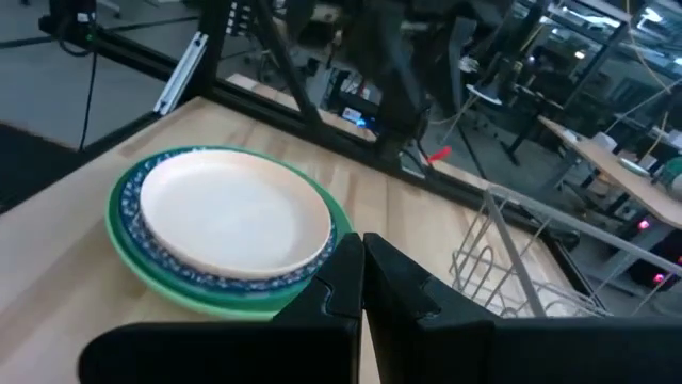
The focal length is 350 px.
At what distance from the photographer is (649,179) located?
2.771 metres

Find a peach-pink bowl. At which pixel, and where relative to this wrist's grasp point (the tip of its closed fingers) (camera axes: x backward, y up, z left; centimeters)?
(236,213), offset (-22.6, -0.4, 11.0)

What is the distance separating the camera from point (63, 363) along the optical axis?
9.01 inches

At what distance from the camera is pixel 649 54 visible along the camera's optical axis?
331.4 cm

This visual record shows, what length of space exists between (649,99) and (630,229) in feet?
4.388

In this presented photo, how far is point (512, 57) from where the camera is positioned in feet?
11.268

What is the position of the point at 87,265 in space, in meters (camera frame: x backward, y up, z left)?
(-0.288, -0.063, 0.210)

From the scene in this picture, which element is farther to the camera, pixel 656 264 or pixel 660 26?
pixel 660 26

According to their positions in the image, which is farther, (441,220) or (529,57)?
(529,57)

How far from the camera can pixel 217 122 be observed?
0.569 metres

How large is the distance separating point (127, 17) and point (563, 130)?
13.586 ft

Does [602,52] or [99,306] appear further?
[602,52]

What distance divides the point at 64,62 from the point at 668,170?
14.213 ft

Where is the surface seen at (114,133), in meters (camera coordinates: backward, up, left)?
(-0.442, 0.072, 0.288)

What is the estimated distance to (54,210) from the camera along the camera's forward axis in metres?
0.318

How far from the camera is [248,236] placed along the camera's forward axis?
1.048 feet

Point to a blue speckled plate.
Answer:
(132,209)

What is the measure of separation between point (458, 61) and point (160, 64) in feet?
1.811

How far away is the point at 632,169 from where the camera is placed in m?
2.856
